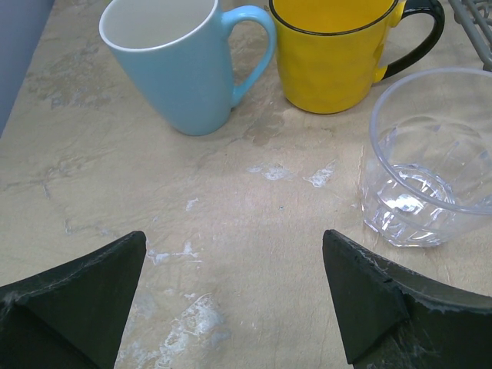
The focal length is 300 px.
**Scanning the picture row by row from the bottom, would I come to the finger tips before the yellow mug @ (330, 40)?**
yes

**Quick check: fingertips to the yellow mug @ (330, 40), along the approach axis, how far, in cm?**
about 11.7 cm

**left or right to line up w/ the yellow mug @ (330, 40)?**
right

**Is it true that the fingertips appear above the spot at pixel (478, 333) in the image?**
yes

